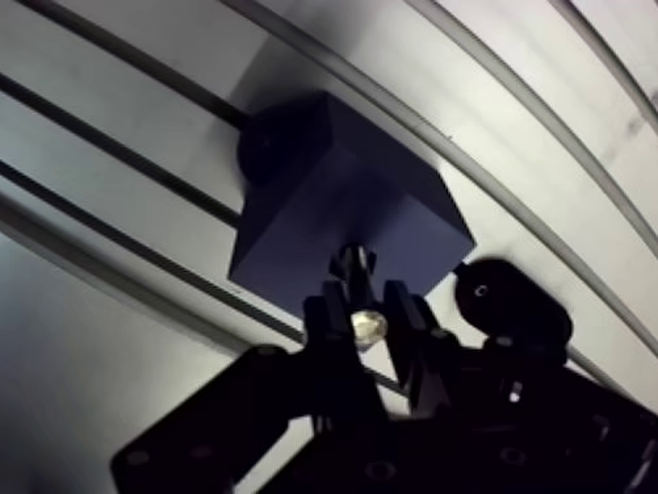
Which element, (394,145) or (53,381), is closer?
(394,145)

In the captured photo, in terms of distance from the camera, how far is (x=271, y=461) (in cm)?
37.9

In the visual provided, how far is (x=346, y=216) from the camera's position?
19.2 centimetres

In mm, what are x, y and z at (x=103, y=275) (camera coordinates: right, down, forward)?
(-136, 17, 283)

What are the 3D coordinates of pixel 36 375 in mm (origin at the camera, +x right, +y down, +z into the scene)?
(-217, 97, 322)

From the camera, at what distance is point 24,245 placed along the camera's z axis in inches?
10.20

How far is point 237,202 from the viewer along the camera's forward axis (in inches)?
10.44

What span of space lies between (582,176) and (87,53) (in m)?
0.274

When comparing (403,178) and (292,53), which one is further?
(292,53)

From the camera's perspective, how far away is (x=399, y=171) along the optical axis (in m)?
0.205

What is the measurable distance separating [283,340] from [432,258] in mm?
148

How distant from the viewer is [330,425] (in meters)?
0.098

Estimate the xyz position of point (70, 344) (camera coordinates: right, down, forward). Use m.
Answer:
(-0.174, 0.067, 0.305)

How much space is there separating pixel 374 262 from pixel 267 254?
43 millimetres

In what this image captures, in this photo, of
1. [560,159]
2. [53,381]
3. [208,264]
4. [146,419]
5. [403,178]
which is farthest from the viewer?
[146,419]

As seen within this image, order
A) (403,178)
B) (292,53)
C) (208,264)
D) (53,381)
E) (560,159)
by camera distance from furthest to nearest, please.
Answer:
1. (53,381)
2. (208,264)
3. (560,159)
4. (292,53)
5. (403,178)

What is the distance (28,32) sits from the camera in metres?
0.204

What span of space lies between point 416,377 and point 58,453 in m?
0.389

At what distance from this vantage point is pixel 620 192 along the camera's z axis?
0.908 feet

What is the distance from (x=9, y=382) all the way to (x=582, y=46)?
0.448 m

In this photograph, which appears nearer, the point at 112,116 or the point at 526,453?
the point at 526,453

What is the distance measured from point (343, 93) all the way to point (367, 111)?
1.4 cm

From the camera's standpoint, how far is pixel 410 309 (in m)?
0.157
